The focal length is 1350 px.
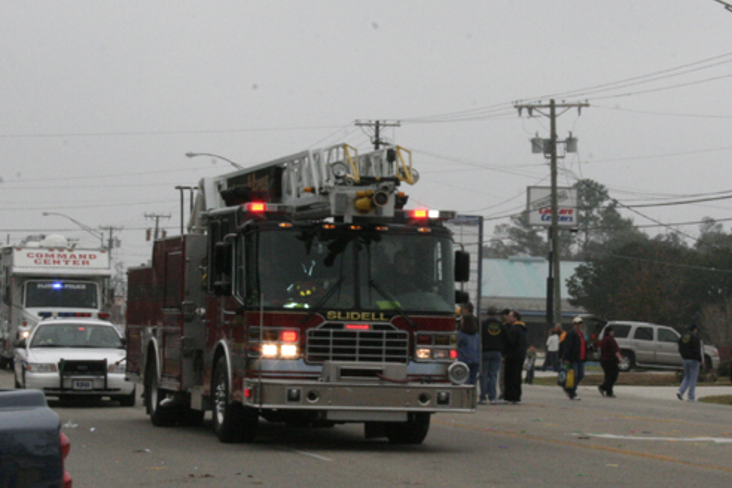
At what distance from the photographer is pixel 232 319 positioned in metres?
16.6

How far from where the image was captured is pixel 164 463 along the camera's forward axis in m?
14.7

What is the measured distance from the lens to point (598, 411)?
26.0m

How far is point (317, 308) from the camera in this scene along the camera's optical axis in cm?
1599

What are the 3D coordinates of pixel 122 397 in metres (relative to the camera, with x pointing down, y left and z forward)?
(2.86, 4.52, 25.26)

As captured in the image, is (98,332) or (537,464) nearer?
(537,464)

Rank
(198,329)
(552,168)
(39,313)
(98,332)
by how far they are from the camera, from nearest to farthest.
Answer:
(198,329) < (98,332) < (39,313) < (552,168)

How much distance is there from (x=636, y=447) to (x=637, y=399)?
17065 millimetres

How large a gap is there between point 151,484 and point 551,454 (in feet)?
17.9

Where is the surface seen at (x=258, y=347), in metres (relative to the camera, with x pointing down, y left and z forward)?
(1.21, 1.26, 15.83)

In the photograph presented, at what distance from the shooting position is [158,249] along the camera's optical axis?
826 inches

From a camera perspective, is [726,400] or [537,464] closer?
[537,464]

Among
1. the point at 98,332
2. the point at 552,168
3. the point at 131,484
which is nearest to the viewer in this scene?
the point at 131,484

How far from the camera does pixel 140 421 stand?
69.5 feet

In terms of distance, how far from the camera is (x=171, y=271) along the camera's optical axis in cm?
2000

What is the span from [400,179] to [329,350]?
2.42 metres

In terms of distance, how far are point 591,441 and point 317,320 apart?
15.3 ft

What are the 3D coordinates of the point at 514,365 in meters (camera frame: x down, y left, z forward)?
(2.49, -3.03, 27.64)

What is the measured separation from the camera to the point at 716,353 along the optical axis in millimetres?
55952

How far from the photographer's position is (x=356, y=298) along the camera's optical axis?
16.1 m

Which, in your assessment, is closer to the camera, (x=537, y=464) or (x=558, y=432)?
(x=537, y=464)

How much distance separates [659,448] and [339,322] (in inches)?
182

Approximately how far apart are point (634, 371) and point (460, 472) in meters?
41.6
